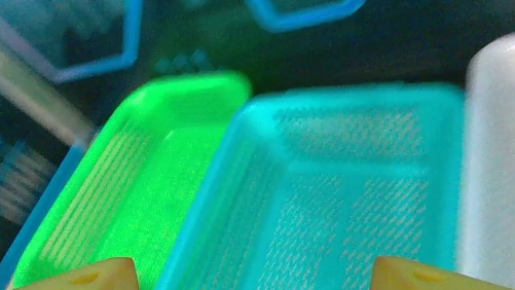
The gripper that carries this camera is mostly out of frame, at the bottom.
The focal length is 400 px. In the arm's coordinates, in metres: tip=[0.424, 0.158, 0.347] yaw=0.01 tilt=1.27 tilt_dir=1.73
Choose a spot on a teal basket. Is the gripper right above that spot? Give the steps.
Teal basket: at (348, 207)
Spot straight below the gripper: below the image
Gap right in the image ≈ -0.035 m
Gap up in the image ≈ 0.224 m
Image right, in the arm's axes = (cos(yaw), sin(yaw)) = (cos(0.01), sin(0.01)) = (1.000, 0.010)
Image up, in the arm's axes = (-sin(yaw), cos(yaw)) = (-0.010, 1.000)
Move = gap right × image right + gap up × image up = -0.035 × (1.000, 0.010) + 0.224 × (-0.010, 1.000) = (-0.037, 0.224) m
New position = tip + move = (0.424, 0.158) + (-0.037, 0.224) = (0.387, 0.382) m
Length of the move = √((-0.037)² + 0.224²) = 0.227 m
Lined up (within 0.02 m)? 0.227 ≥ 0.02, so no
